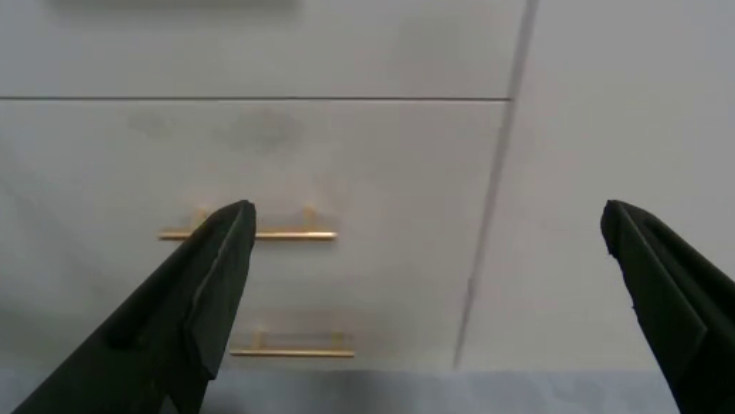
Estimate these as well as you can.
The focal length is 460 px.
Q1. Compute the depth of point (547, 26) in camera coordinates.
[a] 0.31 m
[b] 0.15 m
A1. [a]

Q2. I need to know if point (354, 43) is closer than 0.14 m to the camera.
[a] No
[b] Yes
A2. [a]

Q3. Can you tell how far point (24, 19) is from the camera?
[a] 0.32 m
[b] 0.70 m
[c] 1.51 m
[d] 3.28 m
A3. [a]

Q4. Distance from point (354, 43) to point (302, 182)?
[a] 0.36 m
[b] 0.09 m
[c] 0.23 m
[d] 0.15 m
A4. [d]

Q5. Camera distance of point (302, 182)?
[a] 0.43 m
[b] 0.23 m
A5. [a]

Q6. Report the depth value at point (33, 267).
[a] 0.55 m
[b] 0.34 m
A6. [a]

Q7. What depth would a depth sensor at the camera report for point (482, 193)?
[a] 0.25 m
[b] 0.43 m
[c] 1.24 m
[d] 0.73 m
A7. [b]

